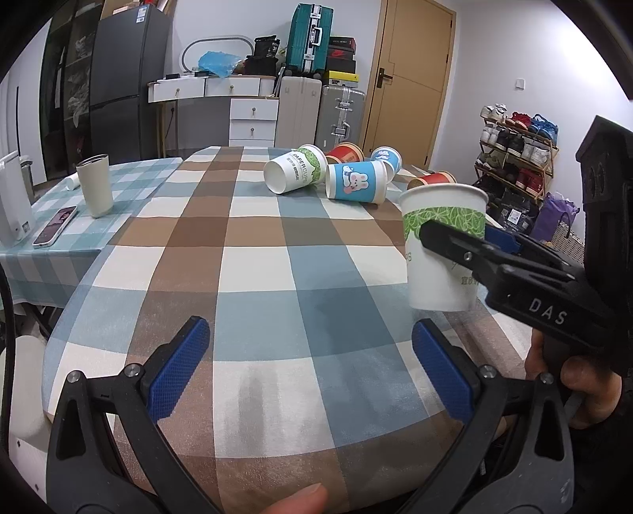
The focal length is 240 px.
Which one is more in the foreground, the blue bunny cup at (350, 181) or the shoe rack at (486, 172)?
the blue bunny cup

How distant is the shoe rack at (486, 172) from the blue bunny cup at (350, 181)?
194.3 centimetres

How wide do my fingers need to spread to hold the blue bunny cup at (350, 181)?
6.0 centimetres

